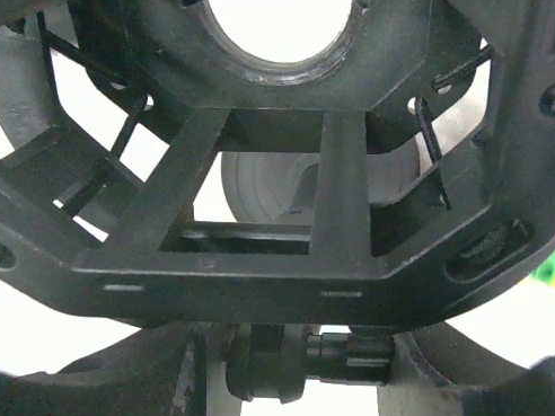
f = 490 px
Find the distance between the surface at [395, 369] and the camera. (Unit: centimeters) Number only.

8.7

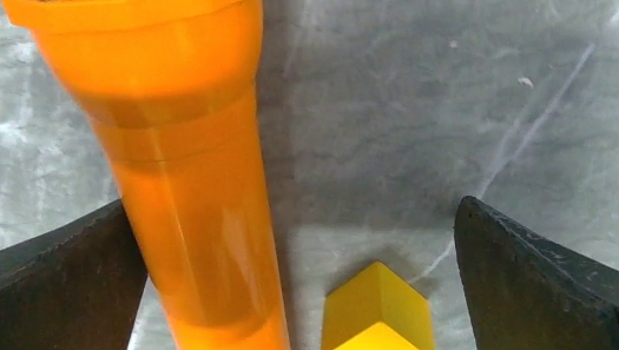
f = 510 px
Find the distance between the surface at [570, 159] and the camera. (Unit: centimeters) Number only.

14.1

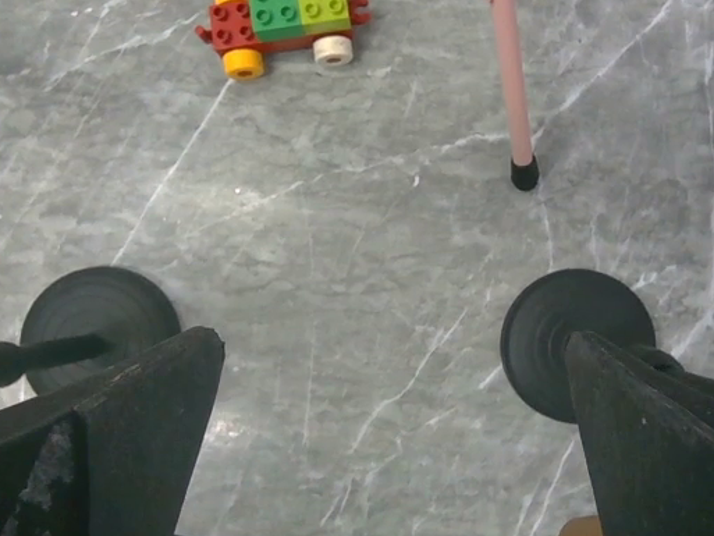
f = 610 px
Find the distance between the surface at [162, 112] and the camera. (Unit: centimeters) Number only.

45.5

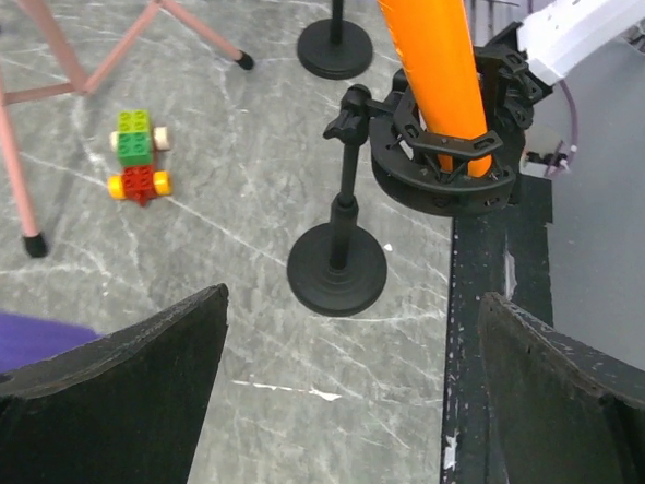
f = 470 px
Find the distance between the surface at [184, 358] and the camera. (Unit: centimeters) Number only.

11.9

